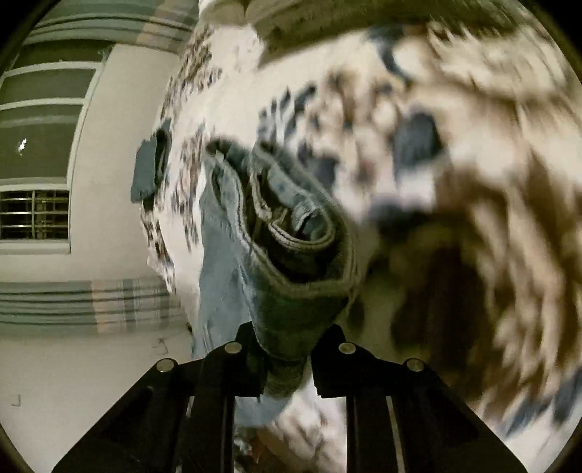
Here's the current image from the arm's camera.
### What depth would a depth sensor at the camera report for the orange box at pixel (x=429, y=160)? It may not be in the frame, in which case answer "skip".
skip

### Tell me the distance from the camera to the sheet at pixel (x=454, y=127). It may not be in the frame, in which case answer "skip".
~9.9 cm

